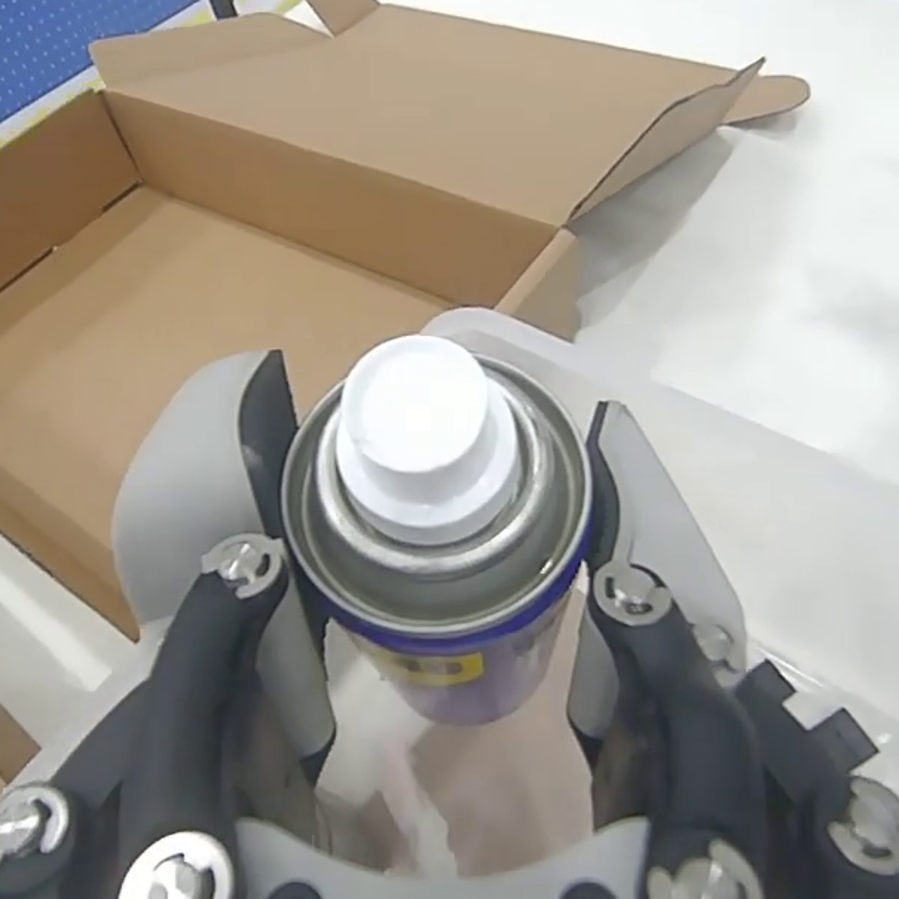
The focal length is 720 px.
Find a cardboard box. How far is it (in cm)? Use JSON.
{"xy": [259, 179], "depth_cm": 38.6}
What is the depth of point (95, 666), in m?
0.271
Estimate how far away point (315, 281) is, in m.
0.384
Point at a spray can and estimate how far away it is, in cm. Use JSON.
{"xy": [437, 479], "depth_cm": 9.0}
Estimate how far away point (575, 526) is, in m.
0.102
